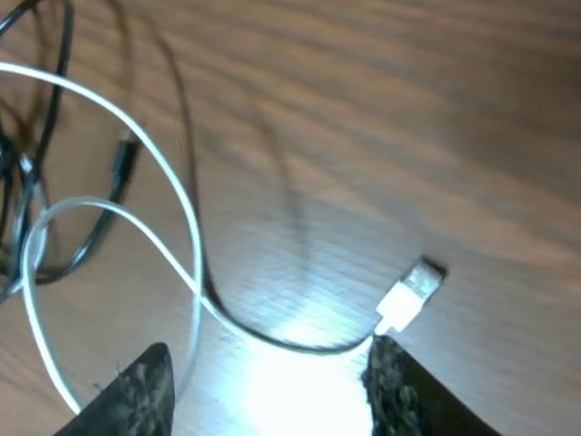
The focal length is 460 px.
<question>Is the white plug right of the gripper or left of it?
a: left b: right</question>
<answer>b</answer>
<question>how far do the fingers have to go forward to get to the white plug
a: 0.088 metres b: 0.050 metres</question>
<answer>a</answer>
